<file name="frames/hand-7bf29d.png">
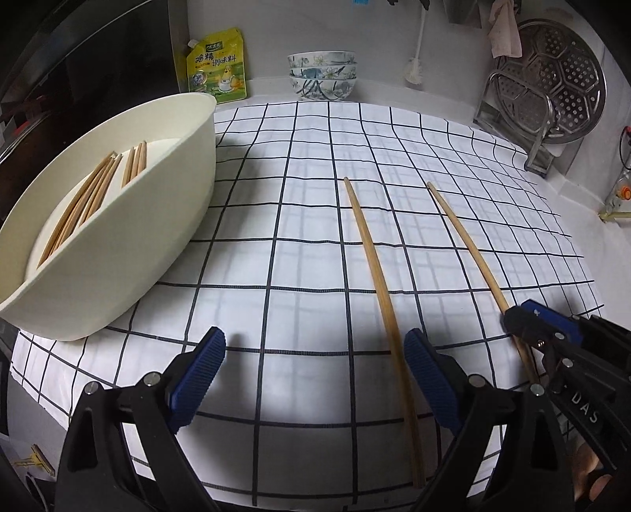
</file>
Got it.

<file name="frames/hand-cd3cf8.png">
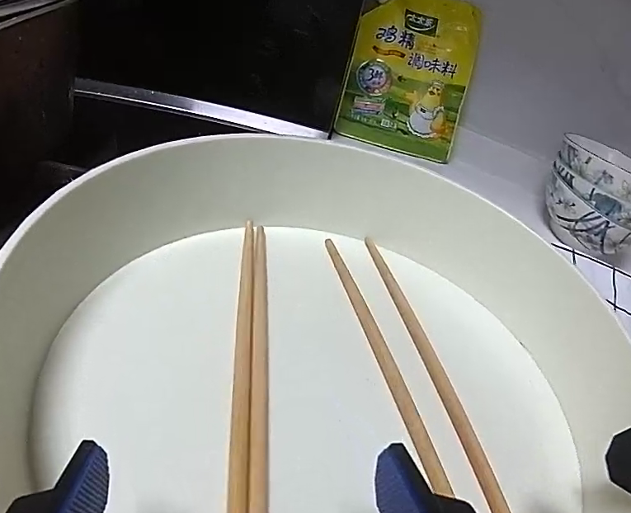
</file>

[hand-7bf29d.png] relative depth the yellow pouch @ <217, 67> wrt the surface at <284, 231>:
16.5 cm
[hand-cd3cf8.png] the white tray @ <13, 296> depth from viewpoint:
16.0 cm
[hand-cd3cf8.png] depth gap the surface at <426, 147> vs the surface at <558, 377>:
25.9 cm
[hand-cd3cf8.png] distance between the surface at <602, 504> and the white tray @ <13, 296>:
26.8 cm
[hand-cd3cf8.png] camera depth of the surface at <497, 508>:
18.5 cm
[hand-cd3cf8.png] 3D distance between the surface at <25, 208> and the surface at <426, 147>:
39.5 cm
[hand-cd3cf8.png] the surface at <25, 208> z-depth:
24.6 cm
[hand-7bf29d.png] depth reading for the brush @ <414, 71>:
35.3 cm
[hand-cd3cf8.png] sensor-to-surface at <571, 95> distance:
49.0 cm
